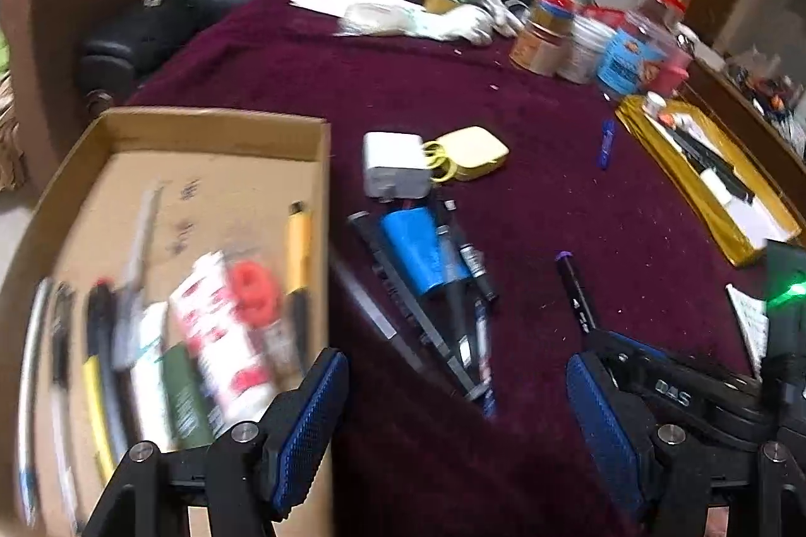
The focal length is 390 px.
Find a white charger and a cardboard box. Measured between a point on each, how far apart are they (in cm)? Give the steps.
White charger: at (395, 165), depth ≈ 27.8 cm
Cardboard box: at (234, 174), depth ≈ 25.4 cm
Offset in the image plane ≈ 12.3 cm
Depth offset = 27.8 - 25.4 = 2.4 cm
Distance = √(offset in the image plane² + depth offset²) = √(12.3² + 2.4²) = 12.5 cm
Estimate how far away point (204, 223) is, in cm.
21.8
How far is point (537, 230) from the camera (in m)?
0.332
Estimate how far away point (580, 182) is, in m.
0.406
